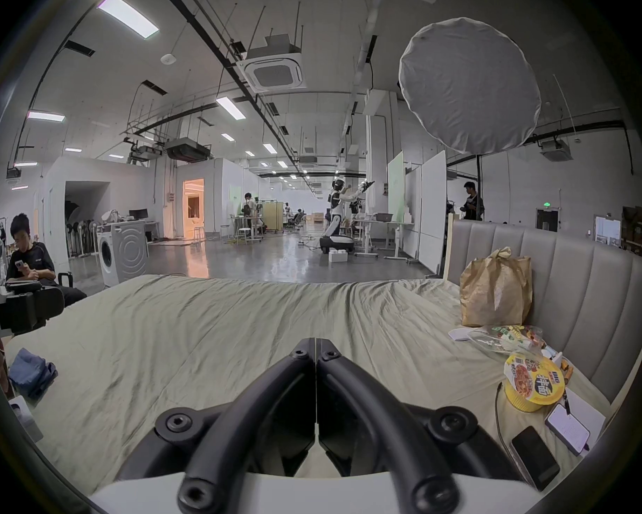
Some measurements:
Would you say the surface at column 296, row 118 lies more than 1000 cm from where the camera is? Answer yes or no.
no
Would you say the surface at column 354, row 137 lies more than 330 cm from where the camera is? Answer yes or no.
yes
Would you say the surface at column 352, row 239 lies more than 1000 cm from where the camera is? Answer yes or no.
no
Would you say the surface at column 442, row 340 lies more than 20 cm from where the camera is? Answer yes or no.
yes
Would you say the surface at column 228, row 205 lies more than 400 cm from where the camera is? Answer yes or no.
yes
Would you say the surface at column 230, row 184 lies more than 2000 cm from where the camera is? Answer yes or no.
no
